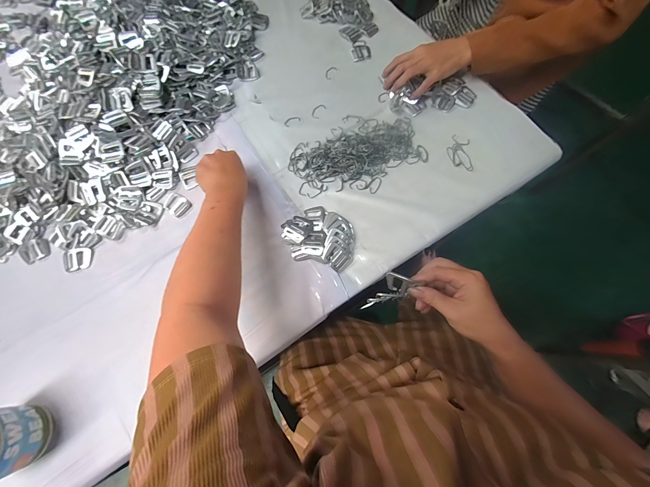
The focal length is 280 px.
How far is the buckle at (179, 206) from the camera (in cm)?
50.1
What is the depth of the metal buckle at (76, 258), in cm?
47.2
